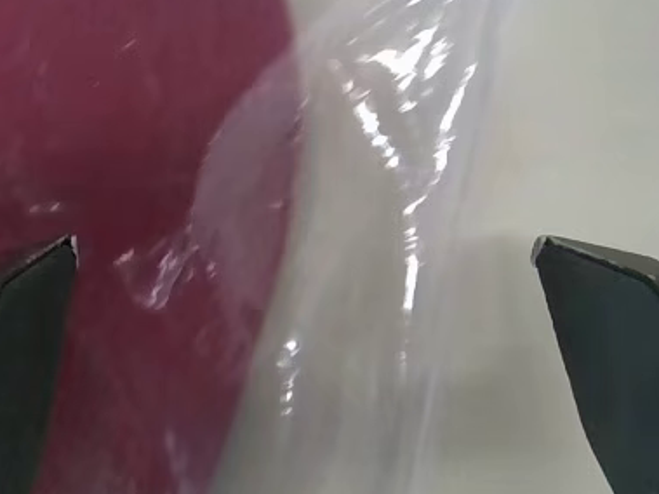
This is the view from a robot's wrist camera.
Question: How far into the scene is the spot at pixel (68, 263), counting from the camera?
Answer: 0.088 meters

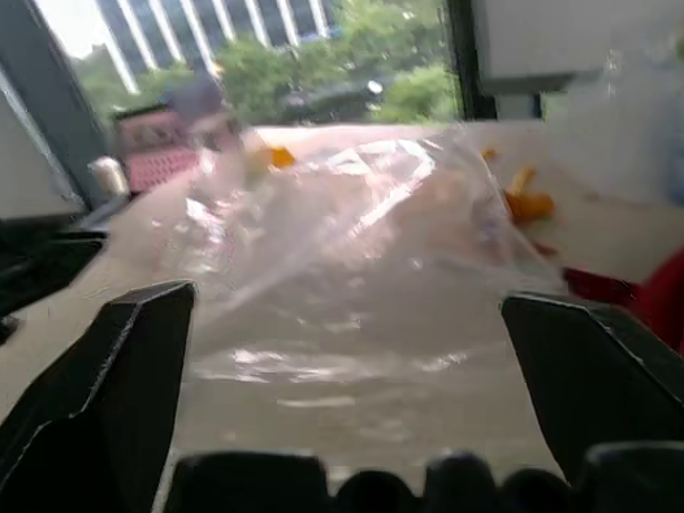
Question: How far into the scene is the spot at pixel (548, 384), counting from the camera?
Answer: 0.087 meters

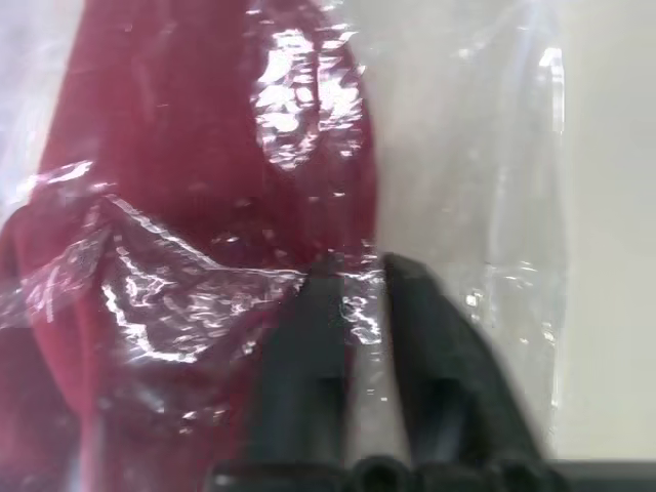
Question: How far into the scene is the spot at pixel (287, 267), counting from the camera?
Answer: 0.101 meters

